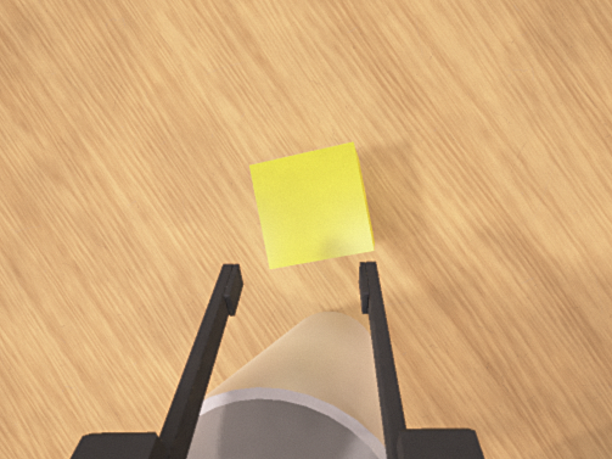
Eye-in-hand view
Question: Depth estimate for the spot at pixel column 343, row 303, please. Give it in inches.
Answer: 7.8in.

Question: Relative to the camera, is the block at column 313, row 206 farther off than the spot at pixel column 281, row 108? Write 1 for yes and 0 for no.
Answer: 0

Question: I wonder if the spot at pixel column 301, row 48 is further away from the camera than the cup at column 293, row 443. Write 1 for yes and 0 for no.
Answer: 1

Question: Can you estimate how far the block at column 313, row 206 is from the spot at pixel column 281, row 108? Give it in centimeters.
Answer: 7.8cm.

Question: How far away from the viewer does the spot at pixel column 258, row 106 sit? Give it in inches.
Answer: 8.1in.

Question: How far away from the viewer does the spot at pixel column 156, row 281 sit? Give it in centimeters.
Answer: 22.2cm.

